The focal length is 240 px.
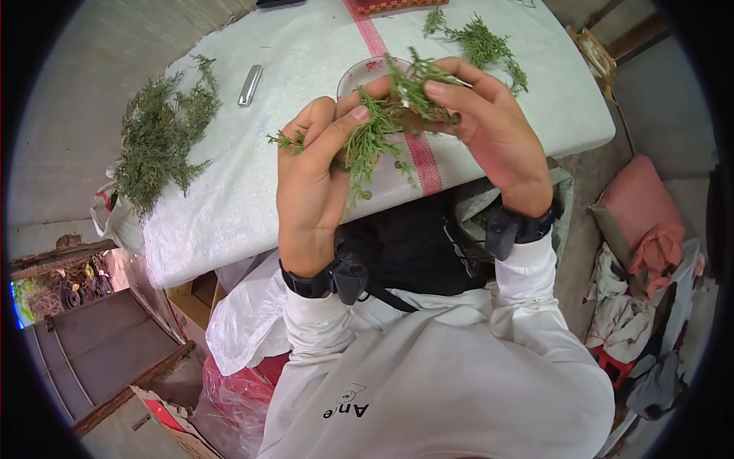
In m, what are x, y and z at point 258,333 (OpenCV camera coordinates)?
(-0.278, 0.280, 0.513)

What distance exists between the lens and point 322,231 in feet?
0.704

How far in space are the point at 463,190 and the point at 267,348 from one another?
759 millimetres

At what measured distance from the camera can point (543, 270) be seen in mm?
238

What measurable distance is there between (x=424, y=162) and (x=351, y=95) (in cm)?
15.9

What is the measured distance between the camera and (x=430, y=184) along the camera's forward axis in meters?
0.311

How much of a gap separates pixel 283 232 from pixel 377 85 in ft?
0.483

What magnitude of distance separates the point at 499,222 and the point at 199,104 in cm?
47.4

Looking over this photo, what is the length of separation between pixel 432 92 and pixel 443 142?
0.158 meters

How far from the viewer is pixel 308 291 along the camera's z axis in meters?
0.241

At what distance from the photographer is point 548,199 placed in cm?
17.8

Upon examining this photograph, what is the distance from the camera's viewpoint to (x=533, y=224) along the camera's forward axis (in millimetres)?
199

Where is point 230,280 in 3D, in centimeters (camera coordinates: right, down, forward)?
(-45.3, 18.4, 67.4)

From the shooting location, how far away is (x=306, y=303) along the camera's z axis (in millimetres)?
258

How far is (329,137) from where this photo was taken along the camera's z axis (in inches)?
6.36

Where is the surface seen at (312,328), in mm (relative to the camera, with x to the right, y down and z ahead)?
(-69, 135, 280)

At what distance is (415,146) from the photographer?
0.302 meters

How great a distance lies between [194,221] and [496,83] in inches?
18.23
